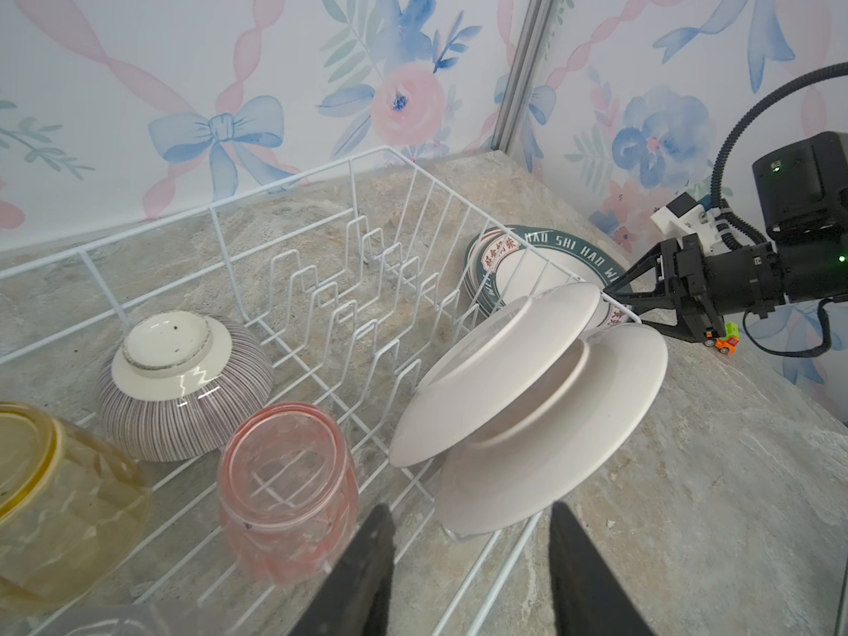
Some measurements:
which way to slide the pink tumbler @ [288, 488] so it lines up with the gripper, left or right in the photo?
right
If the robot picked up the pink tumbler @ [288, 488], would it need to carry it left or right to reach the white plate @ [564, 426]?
right
